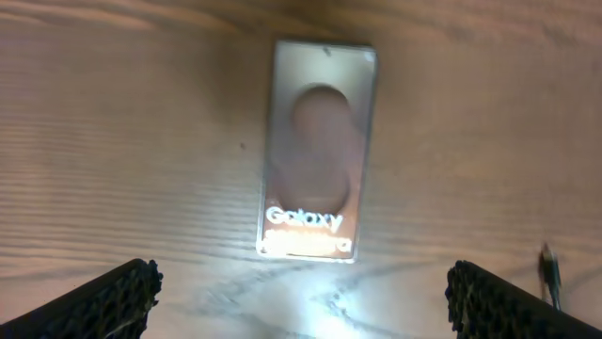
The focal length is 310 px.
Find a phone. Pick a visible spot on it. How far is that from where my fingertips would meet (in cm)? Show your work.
Where the fingertips would meet: at (300, 278), depth ≈ 9.5 cm
Phone: at (324, 72), depth ≈ 22.2 cm
Forward = object depth - fingertip depth = 22.2 - 9.5 = 12.7 cm
Right of the fingertips ≈ 1.6 cm
Down from the fingertips ≈ -10.5 cm
Straight-line distance = √(forward² + right² + down²) = √(12.7² + 1.6² + (-10.5)²) = 16.6 cm
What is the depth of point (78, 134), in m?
0.23
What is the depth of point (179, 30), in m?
0.22
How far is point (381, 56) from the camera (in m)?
0.23
